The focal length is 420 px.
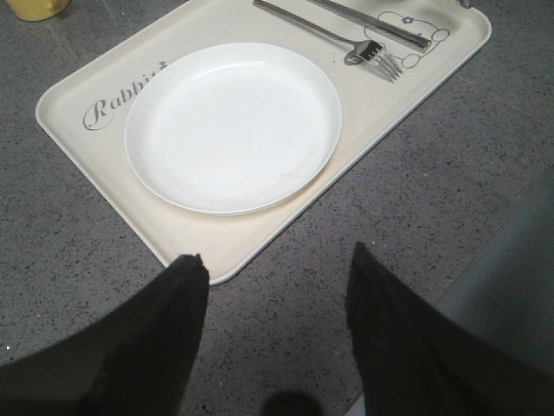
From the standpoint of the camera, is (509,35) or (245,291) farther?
(509,35)

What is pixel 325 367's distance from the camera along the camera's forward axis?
27.1 cm

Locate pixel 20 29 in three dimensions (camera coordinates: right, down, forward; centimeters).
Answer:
(-29.3, -18.2, 48.7)

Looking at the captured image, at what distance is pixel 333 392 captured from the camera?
263 millimetres

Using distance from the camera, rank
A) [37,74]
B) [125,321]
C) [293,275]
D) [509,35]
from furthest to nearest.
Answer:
1. [37,74]
2. [509,35]
3. [293,275]
4. [125,321]

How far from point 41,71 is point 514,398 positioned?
1.634 feet

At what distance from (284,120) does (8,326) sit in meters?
0.26

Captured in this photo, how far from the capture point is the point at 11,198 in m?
0.36

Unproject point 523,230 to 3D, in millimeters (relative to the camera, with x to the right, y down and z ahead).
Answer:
(176, 30, 307)

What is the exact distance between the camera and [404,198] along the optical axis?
1.080 ft

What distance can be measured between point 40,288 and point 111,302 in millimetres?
58

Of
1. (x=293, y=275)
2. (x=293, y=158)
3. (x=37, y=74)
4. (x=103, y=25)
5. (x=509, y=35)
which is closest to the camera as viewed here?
(x=293, y=275)

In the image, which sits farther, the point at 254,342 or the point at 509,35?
the point at 509,35

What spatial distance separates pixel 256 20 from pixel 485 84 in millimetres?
236

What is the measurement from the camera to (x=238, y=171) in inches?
13.84

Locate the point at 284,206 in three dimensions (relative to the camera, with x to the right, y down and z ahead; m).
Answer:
(0.005, 0.014, 0.332)

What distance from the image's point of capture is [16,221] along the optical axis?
0.35 m

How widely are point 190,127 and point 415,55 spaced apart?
8.73 inches

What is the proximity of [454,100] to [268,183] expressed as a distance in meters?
0.18

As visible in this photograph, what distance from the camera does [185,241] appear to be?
0.33m

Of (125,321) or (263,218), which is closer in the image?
(125,321)

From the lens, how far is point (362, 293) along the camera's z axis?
11.1 centimetres

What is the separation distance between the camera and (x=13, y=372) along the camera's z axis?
0.215ft
